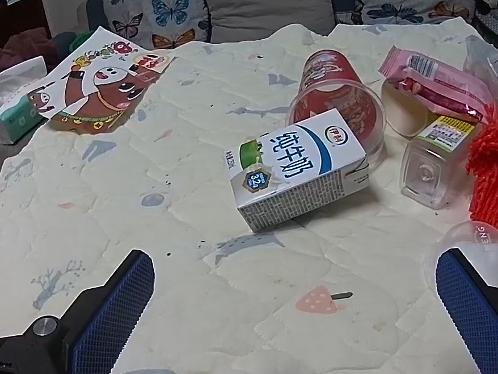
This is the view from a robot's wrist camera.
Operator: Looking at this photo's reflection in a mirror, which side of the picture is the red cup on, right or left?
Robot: left
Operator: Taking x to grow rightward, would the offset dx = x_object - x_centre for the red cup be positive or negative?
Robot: positive
